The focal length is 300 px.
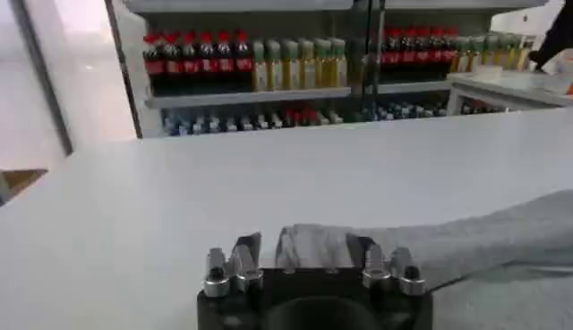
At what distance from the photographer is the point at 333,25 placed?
1561mm

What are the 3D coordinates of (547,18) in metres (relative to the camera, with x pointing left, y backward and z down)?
(-1.345, -1.525, -0.777)

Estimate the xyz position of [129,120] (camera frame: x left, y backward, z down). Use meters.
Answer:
(0.981, -1.824, -0.299)

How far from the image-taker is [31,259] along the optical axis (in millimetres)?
260

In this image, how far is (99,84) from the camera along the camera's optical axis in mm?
1712

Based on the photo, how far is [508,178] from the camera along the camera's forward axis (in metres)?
0.388

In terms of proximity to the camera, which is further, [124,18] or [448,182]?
[124,18]

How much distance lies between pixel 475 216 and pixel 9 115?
229.7 centimetres

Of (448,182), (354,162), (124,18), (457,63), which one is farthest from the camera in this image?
(457,63)

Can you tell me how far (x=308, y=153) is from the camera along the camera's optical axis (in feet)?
1.550

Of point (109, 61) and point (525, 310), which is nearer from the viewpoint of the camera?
point (525, 310)

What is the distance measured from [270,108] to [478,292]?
1401 millimetres

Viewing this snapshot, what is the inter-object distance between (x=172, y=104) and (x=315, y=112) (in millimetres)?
674

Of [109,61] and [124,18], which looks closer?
[124,18]

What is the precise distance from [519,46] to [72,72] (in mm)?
2376

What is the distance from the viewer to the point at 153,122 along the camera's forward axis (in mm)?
1297

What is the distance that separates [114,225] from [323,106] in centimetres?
136.6

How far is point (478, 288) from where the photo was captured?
214 millimetres

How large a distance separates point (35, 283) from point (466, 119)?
72.8 centimetres

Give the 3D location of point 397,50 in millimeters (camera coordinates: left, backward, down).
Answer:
(-503, -1350, -542)

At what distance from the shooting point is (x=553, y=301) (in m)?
0.201

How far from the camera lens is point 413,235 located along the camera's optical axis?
275 millimetres

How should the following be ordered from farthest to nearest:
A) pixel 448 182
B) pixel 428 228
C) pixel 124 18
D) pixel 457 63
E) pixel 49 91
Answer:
pixel 49 91
pixel 457 63
pixel 124 18
pixel 448 182
pixel 428 228
